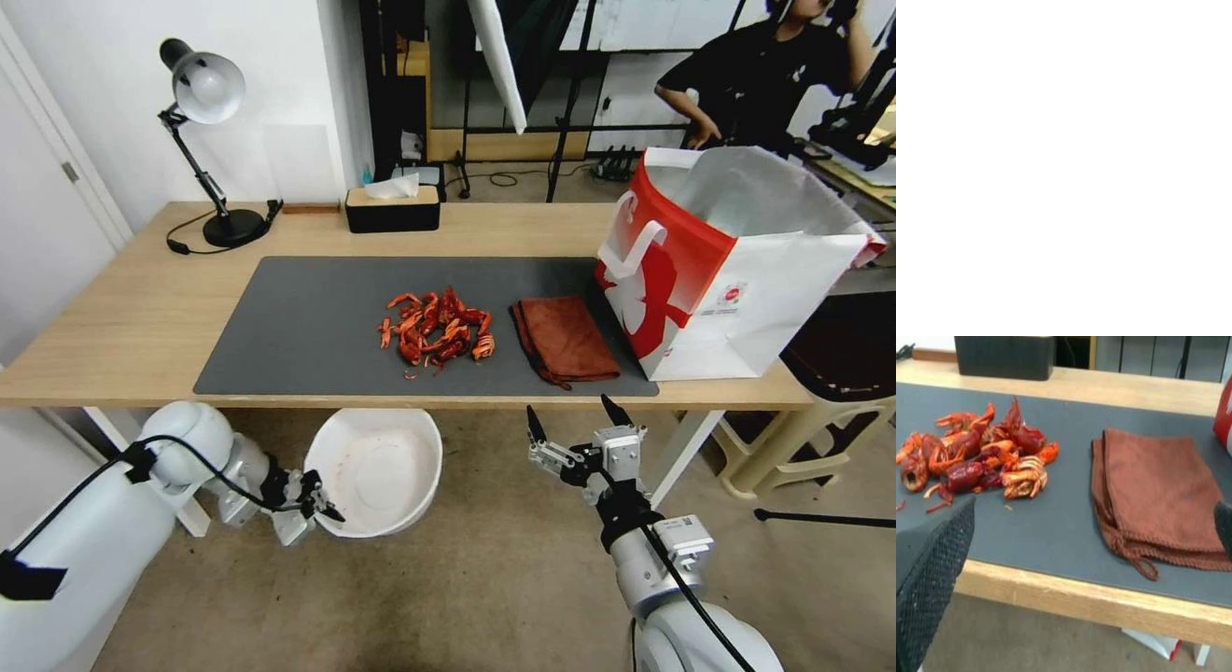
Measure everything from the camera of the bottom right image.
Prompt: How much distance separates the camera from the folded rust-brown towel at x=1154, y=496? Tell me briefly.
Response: Estimated at 12.5 inches.

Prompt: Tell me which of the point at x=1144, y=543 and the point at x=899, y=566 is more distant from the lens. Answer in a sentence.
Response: My answer is the point at x=1144, y=543.

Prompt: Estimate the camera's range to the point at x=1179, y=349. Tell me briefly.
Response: Estimated at 97.5 inches.

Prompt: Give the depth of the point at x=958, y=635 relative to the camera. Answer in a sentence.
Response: It's about 44.3 inches away.

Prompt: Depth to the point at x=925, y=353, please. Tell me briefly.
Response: Roughly 33.0 inches.

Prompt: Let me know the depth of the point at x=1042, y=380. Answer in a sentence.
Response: It's 28.2 inches away.

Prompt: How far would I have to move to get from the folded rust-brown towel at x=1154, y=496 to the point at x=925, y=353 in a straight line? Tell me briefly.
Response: Close to 31.4 inches.

